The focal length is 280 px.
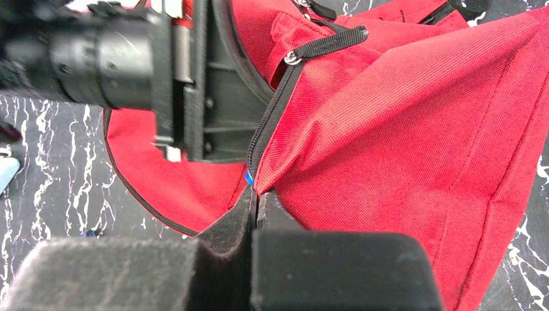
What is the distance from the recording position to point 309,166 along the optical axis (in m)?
0.155

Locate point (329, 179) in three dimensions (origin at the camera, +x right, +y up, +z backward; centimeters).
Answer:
(3.3, -1.3, -17.1)

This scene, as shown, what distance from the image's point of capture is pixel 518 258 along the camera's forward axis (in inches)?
11.10

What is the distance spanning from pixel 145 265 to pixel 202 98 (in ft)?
0.445

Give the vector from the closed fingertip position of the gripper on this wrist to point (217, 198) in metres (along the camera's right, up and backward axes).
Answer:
(-0.047, -0.021, -0.120)

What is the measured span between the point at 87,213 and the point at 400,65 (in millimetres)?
533

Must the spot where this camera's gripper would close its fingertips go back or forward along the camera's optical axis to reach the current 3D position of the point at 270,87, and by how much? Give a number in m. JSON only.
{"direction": "forward", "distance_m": 0.027}

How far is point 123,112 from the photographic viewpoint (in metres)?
0.312

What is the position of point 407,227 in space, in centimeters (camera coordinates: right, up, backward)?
(11.0, -5.7, -23.2)

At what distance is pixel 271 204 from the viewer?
110 millimetres

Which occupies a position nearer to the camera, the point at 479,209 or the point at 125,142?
the point at 479,209

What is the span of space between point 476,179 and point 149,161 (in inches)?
12.31

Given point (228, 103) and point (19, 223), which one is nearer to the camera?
point (228, 103)

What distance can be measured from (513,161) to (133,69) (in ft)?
0.941

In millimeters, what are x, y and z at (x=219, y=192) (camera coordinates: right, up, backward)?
(-53, -32, -270)

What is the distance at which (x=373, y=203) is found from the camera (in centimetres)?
19.1

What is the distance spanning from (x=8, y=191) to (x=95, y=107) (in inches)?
10.66

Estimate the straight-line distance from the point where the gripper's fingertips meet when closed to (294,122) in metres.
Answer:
0.042

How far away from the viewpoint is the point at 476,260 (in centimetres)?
23.1

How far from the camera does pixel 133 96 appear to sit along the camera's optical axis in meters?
0.164

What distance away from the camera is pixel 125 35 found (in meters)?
0.154

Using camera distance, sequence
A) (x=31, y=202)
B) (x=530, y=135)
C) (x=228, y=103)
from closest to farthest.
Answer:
(x=228, y=103)
(x=530, y=135)
(x=31, y=202)

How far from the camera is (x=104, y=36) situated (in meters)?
0.153

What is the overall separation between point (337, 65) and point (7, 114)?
73.8 centimetres

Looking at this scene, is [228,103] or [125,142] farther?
[125,142]

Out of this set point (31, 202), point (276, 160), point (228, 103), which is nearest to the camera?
point (276, 160)

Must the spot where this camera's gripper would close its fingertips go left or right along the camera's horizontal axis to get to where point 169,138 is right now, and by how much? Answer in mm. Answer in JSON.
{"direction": "left", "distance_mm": 52}
